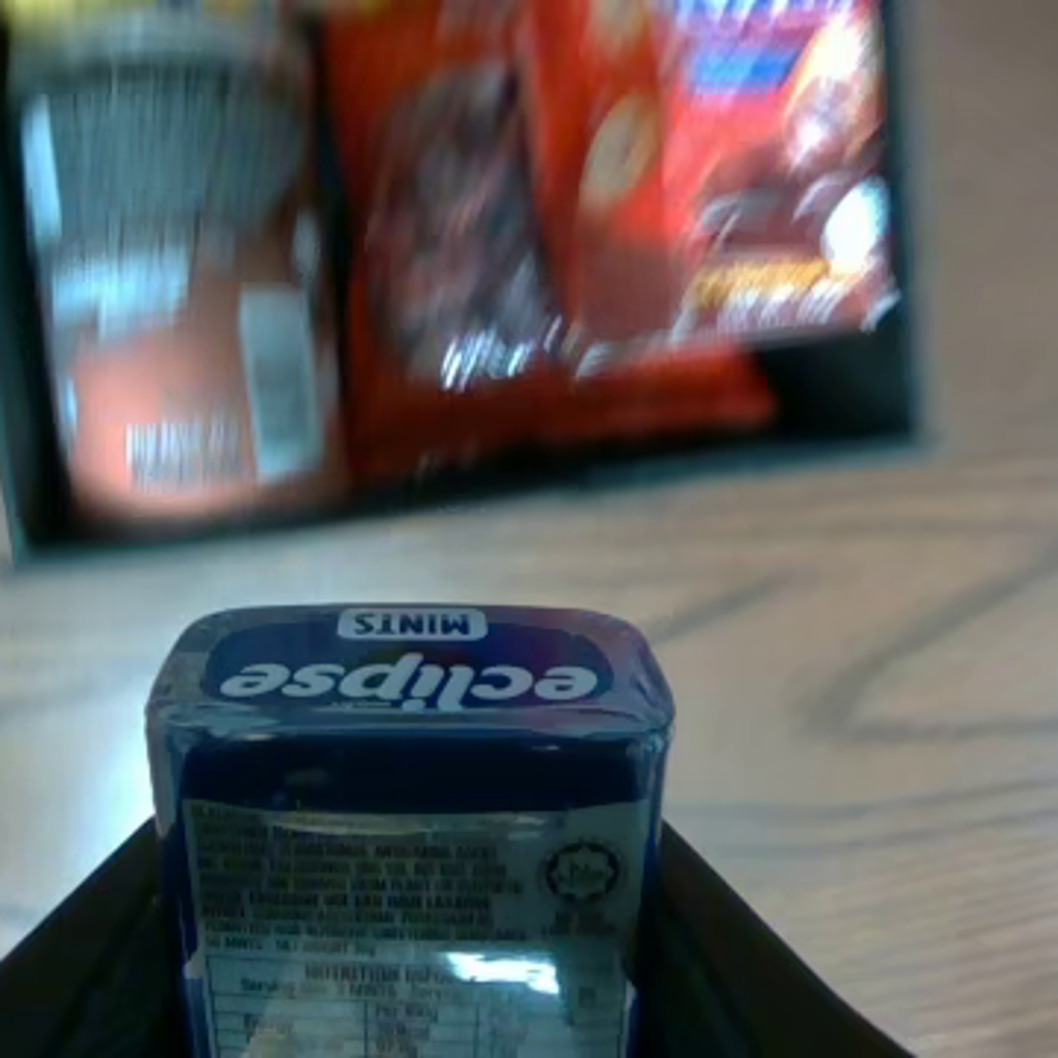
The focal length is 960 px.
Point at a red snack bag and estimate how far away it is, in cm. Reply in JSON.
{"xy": [700, 98], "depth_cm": 18.3}
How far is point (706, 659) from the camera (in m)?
0.290
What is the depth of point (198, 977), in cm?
7.5
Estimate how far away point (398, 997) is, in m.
0.075
